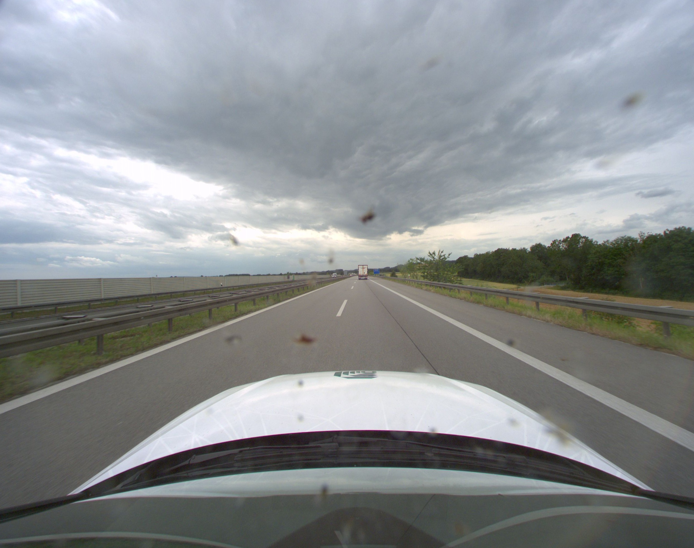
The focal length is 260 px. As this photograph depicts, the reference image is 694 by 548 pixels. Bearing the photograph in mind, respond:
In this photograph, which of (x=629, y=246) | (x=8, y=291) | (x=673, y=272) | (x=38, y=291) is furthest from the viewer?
(x=629, y=246)

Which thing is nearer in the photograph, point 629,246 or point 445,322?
point 445,322

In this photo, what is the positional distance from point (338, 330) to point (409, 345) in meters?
2.21

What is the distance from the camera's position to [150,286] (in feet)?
83.3

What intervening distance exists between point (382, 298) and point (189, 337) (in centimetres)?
1109

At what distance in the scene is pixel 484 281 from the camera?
24867 mm

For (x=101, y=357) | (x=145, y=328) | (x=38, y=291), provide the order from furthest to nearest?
(x=38, y=291), (x=145, y=328), (x=101, y=357)

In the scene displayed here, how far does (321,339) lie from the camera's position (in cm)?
600

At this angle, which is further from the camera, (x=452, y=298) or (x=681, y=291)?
(x=681, y=291)

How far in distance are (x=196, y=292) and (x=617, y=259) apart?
104864 mm

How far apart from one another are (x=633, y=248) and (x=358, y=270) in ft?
256

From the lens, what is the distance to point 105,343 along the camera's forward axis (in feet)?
19.8

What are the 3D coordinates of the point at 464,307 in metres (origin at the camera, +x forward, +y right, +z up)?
(11.39, 4.92, -1.50)

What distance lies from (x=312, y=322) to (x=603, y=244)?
4202 inches

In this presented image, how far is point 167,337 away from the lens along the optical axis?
6.54 meters

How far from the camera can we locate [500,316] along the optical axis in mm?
8727

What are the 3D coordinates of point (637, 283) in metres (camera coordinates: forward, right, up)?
(74.44, 81.93, -3.09)

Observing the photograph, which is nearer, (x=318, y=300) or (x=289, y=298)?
(x=318, y=300)

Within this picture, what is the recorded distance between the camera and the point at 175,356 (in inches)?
194

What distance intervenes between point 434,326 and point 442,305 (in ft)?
17.3

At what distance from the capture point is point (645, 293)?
67011 mm

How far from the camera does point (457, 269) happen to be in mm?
37998

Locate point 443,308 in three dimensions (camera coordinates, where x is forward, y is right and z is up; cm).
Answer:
(1102, 390, -150)
